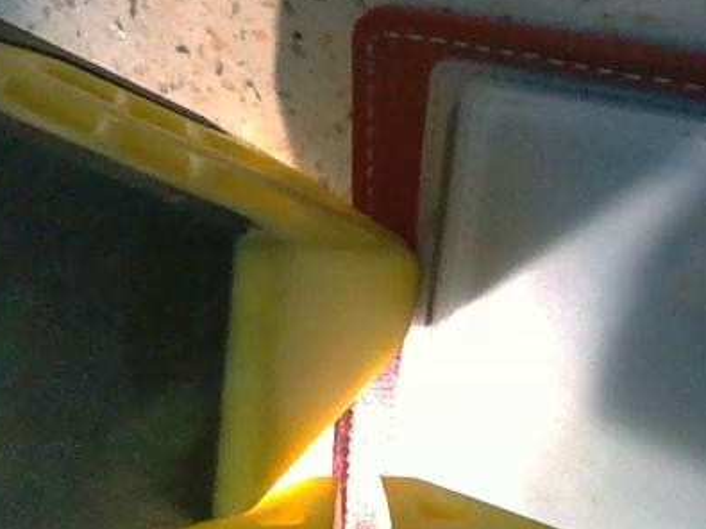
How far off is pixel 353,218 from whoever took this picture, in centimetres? Approx. 9.4 cm.
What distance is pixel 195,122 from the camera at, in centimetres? Approx. 9.9 cm.
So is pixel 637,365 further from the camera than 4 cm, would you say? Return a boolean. True
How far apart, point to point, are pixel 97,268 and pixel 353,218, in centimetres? Approx. 3.9 cm.
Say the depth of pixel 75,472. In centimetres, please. Approx. 6.8 cm.
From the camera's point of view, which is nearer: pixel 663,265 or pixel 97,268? Pixel 97,268.
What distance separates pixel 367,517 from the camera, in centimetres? Approx. 13.5 cm.
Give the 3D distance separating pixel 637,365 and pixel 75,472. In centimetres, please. Approx. 6.7 cm.
